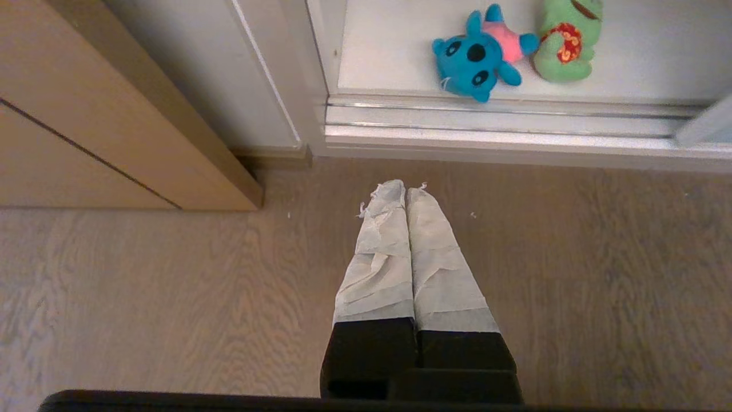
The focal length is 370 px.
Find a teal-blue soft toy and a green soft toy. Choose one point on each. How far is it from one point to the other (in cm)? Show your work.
Teal-blue soft toy: at (471, 62), depth ≈ 65.1 cm
Green soft toy: at (573, 46), depth ≈ 67.2 cm
Difference in the image plane ≈ 19.7 cm
Depth difference = 67.2 − 65.1 = 2.1 cm
Distance = √(difference in the image plane² + depth difference²) = √(19.7² + 2.1²) = 19.8 cm
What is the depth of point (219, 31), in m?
0.435
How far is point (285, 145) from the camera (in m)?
0.718
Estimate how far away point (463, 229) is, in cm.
72.5
